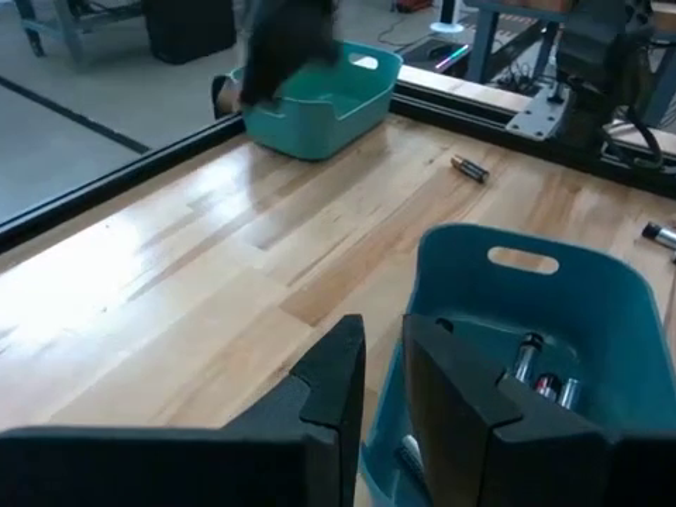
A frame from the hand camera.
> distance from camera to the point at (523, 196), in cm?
Approx. 48.9 cm
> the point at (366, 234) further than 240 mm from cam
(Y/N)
Y
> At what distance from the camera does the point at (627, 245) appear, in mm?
Approx. 428 mm
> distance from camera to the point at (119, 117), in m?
Approx. 2.633 m
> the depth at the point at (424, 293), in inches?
Approx. 12.9 in
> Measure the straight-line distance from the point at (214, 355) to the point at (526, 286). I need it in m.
Approx. 0.226 m
